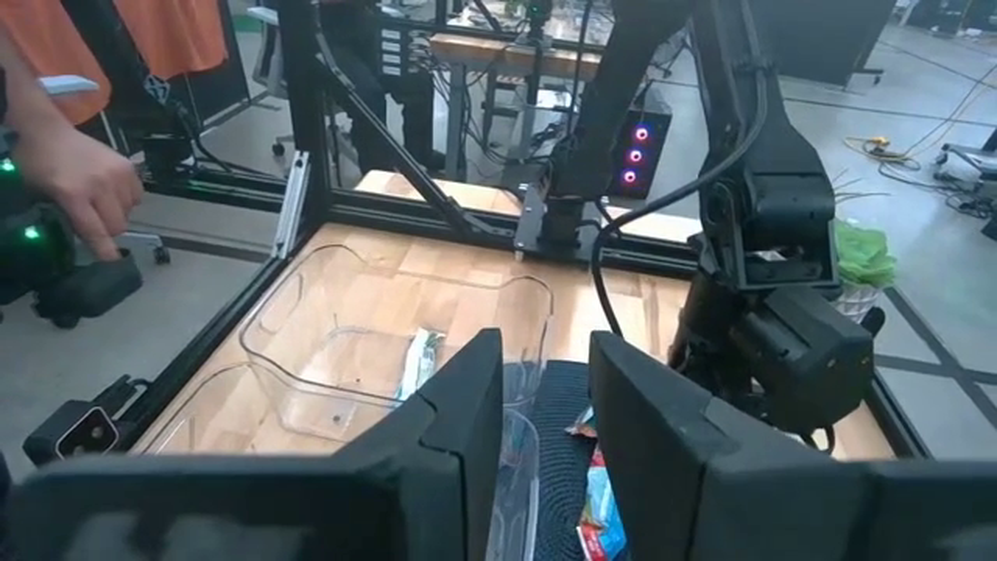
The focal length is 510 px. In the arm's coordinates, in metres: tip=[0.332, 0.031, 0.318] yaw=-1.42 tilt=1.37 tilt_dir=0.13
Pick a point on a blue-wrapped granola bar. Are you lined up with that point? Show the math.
Blue-wrapped granola bar: at (600, 507)
Where the gripper would land if lowered vertically: below the image
Offset right in the image ≈ 0.102 m
Offset up in the image ≈ 0.170 m
Image right, in the arm's axes = (cos(yaw), sin(yaw)) = (cos(-1.42), sin(-1.42)) = (0.150, -0.989)
Image up, in the arm's axes = (-sin(yaw), cos(yaw)) = (0.989, 0.150)
Move = offset right × image right + offset up × image up = 0.102 × (0.150, -0.989) + 0.170 × (0.989, 0.150) = (0.183, -0.075) m
Target = tip + move = (0.332, 0.031) + (0.183, -0.075) = (0.515, -0.044) m
Length of the move = √(0.183² + (-0.075)²) = 0.198 m
Lined up (within 0.02 m)? 0.198 ≥ 0.02, so no
